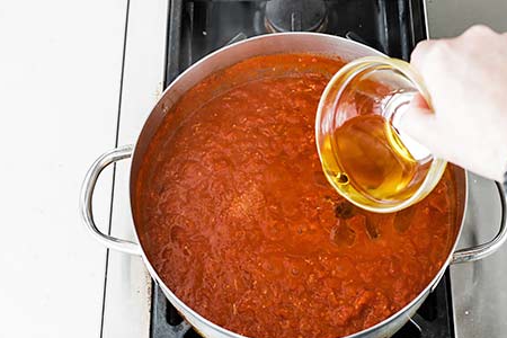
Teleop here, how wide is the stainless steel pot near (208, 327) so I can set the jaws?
11.3 inches
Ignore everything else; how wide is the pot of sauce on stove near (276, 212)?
11.9 inches
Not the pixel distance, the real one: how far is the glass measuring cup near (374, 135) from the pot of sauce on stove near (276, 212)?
5.1 inches
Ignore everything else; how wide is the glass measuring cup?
5.3 inches
